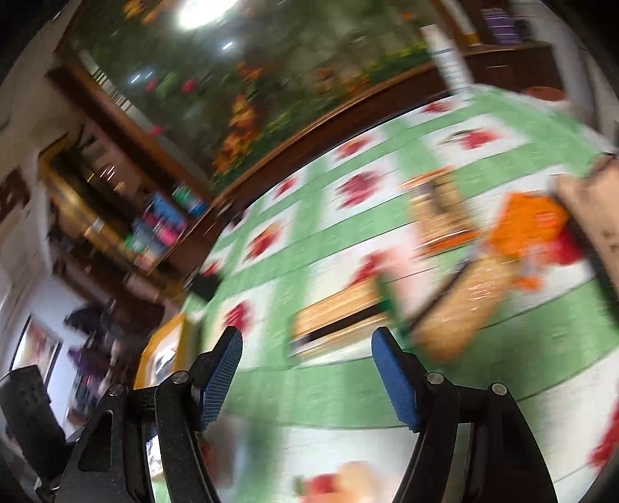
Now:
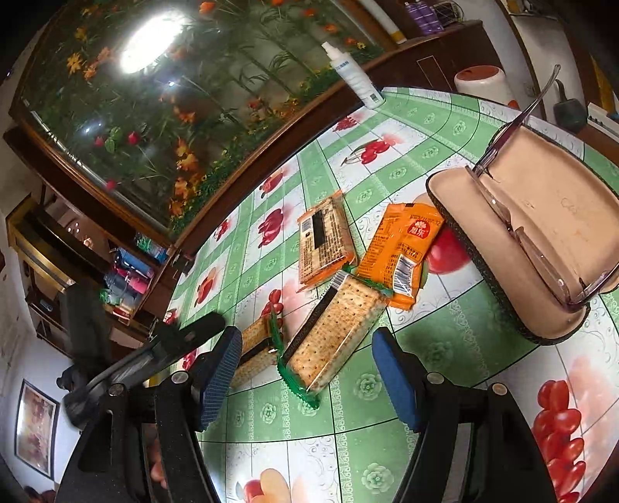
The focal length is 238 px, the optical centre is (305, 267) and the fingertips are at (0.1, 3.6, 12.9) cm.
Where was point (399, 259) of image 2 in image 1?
[529, 244]
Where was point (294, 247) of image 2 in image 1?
[395, 213]
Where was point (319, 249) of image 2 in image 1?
[443, 216]
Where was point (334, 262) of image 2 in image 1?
[466, 231]
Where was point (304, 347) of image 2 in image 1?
[442, 314]
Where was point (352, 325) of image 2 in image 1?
[495, 298]
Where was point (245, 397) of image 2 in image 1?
[326, 373]
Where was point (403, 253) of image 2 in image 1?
[532, 239]
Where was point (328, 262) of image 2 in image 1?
[458, 230]
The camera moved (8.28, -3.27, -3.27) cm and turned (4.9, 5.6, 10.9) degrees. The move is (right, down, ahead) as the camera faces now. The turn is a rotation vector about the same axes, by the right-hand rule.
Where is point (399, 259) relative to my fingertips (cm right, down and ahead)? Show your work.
Match in image 1: (529, 244)
Lens distortion: too large to triangulate
Estimated depth ≈ 16.6 cm
Right of the camera ≈ 6.9 cm
Down from the camera ≈ -0.5 cm
From the fingertips = (right, down, depth) - fingertips = (6.9, -0.5, 16.6) - (0.1, 3.6, 12.9) = (6.8, -4.1, 3.7) cm
Is that point where the fingertips would close? no
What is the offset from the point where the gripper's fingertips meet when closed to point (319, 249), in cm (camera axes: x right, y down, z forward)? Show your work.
Match in image 1: (443, 216)
Lens distortion: too large to triangulate
Estimated depth ≈ 23.7 cm
Right of the camera = (x - centre x) · depth / focal length = (319 - 305) · 23.7 / 238 = 1.4 cm
Down from the camera = (y - centre y) · depth / focal length = (249 - 267) · 23.7 / 238 = -1.8 cm
From the fingertips = (right, down, depth) - fingertips = (1.4, -1.8, 23.7) - (0.1, 3.6, 12.9) = (1.3, -5.4, 10.8) cm
Is that point where the fingertips would close? no
